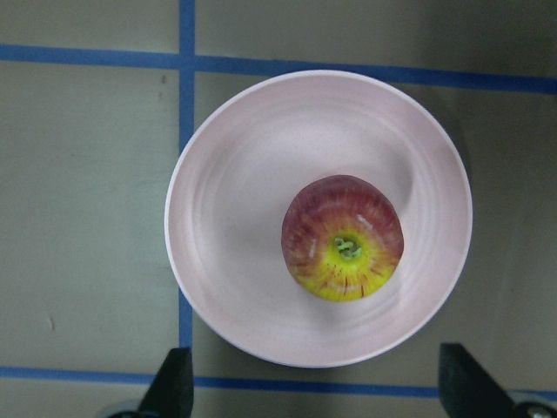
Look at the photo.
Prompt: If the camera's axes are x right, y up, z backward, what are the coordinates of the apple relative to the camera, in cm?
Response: (3.2, -1.7, -21.9)

